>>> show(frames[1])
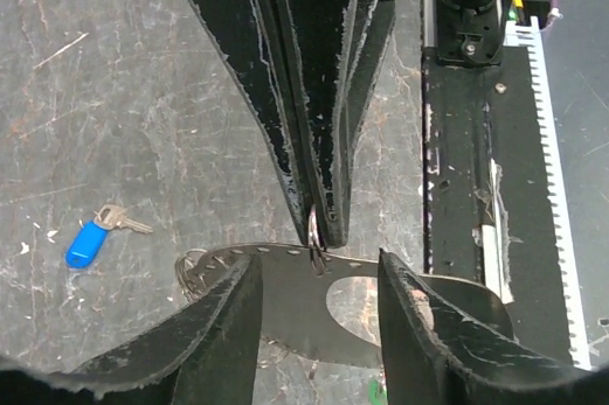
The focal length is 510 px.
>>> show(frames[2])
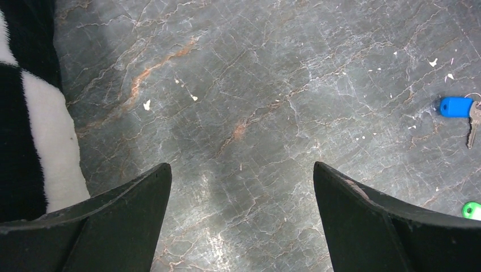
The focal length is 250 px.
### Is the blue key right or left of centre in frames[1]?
Left

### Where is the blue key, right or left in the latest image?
Right

